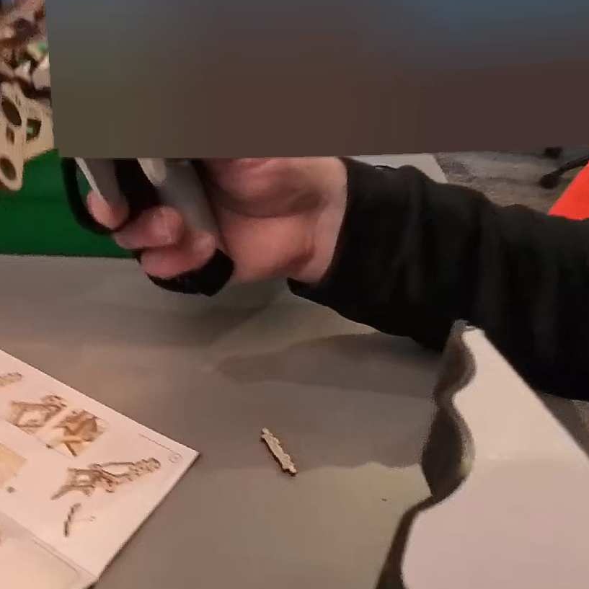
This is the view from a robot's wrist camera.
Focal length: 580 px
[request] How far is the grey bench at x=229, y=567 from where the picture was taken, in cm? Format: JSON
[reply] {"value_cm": 25.4}
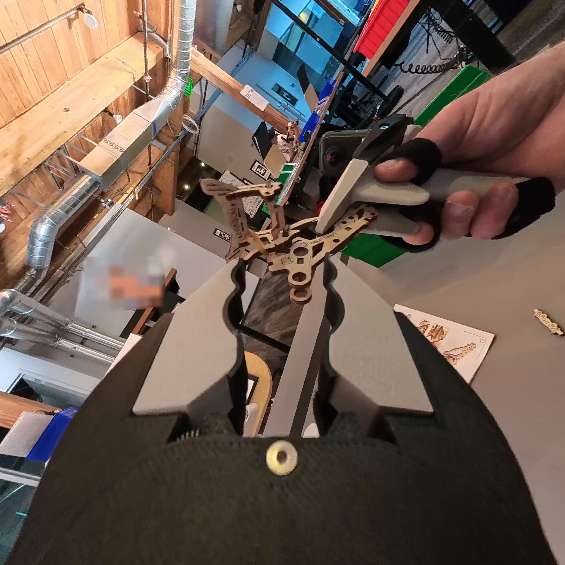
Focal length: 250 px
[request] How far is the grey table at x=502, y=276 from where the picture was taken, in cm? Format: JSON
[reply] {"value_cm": 29.2}
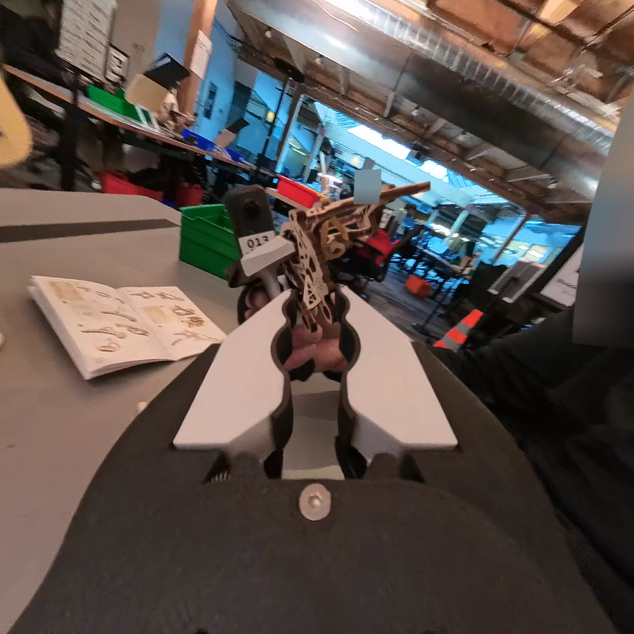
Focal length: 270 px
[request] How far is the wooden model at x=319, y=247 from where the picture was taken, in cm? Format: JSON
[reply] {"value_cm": 13.2}
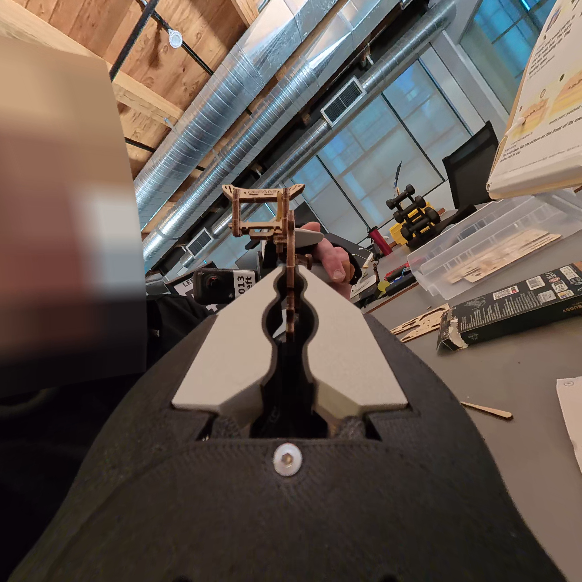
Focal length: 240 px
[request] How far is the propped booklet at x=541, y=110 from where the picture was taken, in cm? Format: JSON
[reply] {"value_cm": 30.4}
